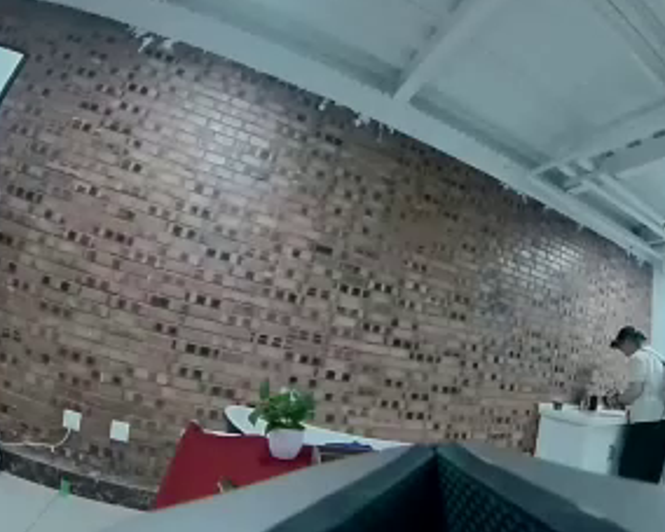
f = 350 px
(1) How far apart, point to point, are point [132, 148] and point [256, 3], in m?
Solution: 1.38 meters
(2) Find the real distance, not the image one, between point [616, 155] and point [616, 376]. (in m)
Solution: 2.42 meters
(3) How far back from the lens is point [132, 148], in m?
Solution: 2.06 meters
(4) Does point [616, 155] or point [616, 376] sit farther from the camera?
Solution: point [616, 376]
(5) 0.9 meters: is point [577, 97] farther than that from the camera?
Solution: yes
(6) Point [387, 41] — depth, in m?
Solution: 2.35 meters
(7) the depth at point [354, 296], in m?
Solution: 2.29 meters
